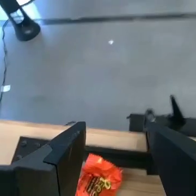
Tell me if the orange candy @ (99,177) is further right than the fingers.
A: Yes
B: No
Answer:
B
What is the forward (approach-axis) distance from the jaw tips to the orange candy @ (99,177)?
A: 82 mm
B: 34 mm
C: 53 mm
D: 22 mm
Answer:
A
In the gripper's own frame, where vertically is the orange candy @ (99,177) compared with the gripper's line of pointing?
A: down 116 mm
B: up 116 mm
Answer:
A
